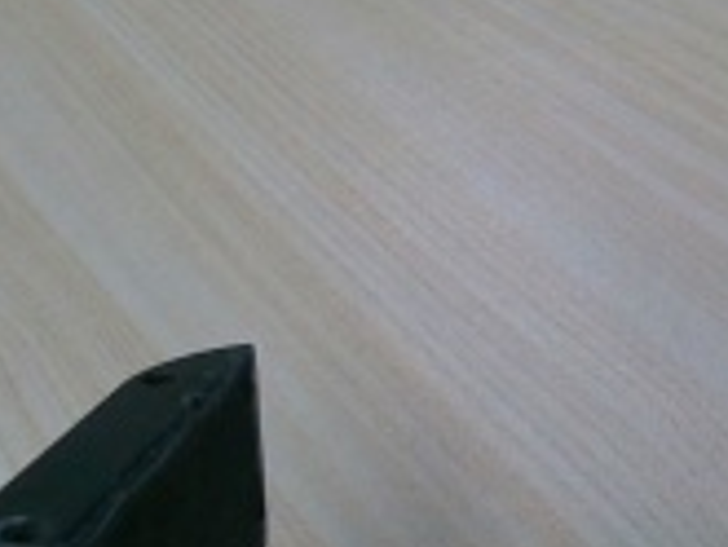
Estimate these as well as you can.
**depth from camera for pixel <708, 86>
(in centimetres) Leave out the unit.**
17.6

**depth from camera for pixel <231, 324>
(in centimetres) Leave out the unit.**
16.8

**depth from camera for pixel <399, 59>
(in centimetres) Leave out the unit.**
19.6

